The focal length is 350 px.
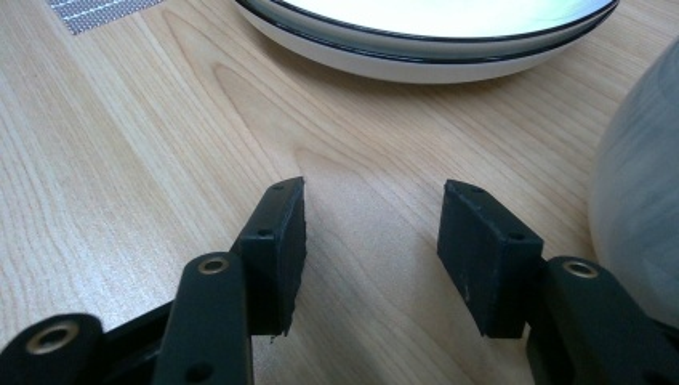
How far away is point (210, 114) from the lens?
13.6 centimetres

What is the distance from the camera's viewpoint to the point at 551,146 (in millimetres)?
133

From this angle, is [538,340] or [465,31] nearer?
[538,340]

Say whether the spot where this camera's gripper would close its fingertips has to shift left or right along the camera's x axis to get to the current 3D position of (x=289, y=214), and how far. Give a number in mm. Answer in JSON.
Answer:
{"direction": "left", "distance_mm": 20}

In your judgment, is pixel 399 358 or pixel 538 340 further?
pixel 399 358

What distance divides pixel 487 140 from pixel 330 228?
0.07 m

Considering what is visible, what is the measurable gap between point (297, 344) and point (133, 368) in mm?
45

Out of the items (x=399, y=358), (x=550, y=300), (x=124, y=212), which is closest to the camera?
(x=550, y=300)

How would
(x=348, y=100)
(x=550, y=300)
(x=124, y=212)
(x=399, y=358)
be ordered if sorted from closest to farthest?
(x=550, y=300) < (x=399, y=358) < (x=124, y=212) < (x=348, y=100)

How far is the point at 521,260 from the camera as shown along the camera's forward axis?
6.7 cm

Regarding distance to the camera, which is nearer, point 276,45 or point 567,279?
point 567,279

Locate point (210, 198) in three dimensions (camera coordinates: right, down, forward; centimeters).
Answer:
(-4.3, 0.2, 11.7)

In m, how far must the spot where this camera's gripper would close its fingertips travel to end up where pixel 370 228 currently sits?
0.006

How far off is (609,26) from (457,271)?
0.17 meters

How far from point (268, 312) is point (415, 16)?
0.15 m

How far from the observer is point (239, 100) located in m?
0.14

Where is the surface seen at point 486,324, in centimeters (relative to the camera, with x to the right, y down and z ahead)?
(3.0, 2.7, 7.2)

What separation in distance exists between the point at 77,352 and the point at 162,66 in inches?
5.22

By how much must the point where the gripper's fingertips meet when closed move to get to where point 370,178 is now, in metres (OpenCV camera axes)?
(0.002, -0.011, 0.010)

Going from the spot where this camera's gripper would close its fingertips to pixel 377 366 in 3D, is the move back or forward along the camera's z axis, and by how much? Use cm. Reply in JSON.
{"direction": "back", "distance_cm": 2.0}

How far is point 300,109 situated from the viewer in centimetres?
13.9

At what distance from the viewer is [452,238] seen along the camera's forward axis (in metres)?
0.09

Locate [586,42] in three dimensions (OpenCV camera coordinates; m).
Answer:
(0.120, -0.072, 0.166)

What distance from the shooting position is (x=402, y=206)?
11.8 cm

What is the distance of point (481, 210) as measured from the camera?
76 mm

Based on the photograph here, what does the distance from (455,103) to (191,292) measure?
0.12m

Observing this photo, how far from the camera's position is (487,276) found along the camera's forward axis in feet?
0.23
